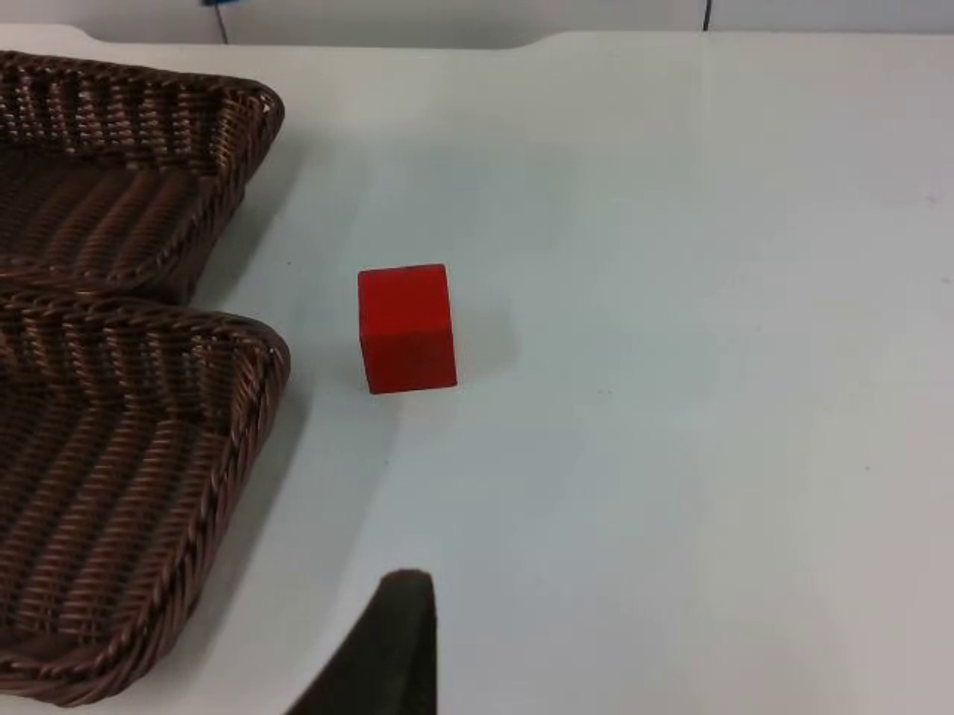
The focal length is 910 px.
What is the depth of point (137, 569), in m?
0.423
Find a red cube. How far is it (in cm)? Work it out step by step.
Position in the image: (403, 301)
Edges: (400, 268), (411, 388)
Size in pixels = √((411 - 400)² + (388 - 268)²) = 121 px
Physical size ≈ 6.5 cm
Distance from the camera = focal length × physical size / size in pixels = 910 × 6.5 / 121 = 48.9 cm
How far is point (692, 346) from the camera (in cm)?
50.8
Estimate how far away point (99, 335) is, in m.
0.466
